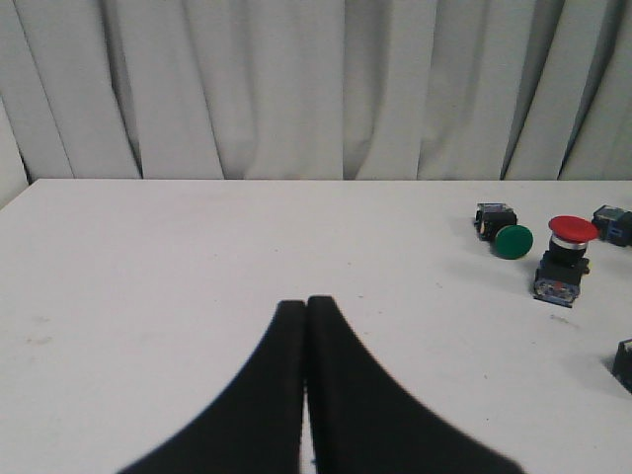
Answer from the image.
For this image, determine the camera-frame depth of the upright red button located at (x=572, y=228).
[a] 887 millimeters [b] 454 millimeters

b

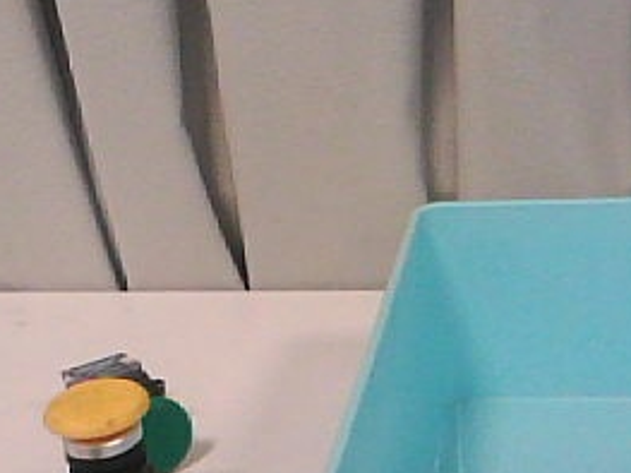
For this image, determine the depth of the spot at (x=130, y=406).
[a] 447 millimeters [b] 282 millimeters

a

